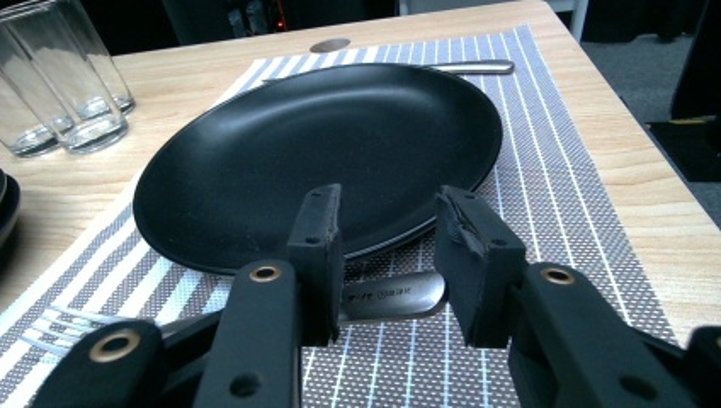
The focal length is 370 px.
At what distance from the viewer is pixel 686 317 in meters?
0.131

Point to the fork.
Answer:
[374, 300]

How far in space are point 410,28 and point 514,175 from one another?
0.308m

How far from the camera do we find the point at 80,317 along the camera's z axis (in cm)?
18.1

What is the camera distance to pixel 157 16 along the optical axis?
134.0 centimetres

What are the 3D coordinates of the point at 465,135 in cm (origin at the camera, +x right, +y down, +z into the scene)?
(6.1, -4.0, 21.2)

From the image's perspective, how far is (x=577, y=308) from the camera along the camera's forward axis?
6.0cm

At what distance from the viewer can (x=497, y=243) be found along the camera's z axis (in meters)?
0.074

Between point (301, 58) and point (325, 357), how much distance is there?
36.3 cm

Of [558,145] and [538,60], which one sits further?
[538,60]

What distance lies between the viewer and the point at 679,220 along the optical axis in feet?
0.539

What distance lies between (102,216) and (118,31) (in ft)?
4.827

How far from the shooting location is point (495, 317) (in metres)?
0.076

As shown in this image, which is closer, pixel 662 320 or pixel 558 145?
pixel 662 320

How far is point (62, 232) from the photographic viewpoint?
242 mm

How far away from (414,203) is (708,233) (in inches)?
4.93

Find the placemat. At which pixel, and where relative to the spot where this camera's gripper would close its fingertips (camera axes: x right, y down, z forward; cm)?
[562, 204], offset (9.2, -0.6, 7.1)

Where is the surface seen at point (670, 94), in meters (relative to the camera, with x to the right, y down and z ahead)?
(1.187, -0.418, 1.396)

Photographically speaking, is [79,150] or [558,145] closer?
[558,145]
